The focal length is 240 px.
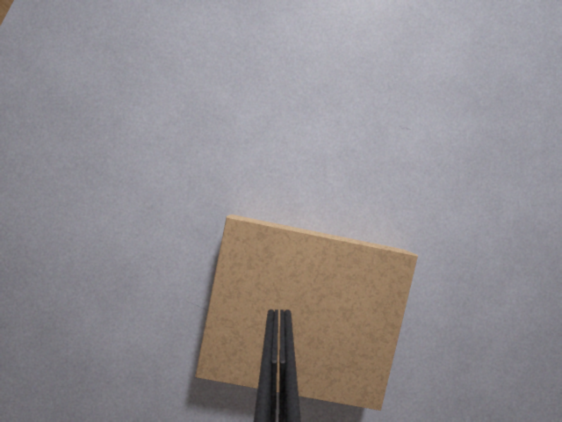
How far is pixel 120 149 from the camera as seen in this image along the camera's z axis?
20.0 centimetres

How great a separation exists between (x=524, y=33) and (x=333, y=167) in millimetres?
195

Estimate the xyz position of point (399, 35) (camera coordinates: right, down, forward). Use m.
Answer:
(0.098, -0.146, 0.199)

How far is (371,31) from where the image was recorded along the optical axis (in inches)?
7.80

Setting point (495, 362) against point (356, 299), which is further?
point (495, 362)

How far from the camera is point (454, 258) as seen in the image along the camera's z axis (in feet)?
0.692

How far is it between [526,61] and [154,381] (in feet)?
1.389

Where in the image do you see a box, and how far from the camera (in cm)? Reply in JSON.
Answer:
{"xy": [323, 301], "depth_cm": 18.7}

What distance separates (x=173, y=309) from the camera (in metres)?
0.209

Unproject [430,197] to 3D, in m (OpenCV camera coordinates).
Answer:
(0.130, -0.012, 0.207)

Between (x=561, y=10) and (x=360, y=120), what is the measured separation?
0.190 m

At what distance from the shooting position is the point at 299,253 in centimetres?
18.5

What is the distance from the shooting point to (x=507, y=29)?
0.200 metres

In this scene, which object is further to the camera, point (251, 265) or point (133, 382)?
point (133, 382)

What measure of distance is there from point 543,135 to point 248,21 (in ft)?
0.882

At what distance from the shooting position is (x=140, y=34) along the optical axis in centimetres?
19.5

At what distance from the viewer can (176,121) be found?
19.9 centimetres

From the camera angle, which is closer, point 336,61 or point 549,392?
point 336,61
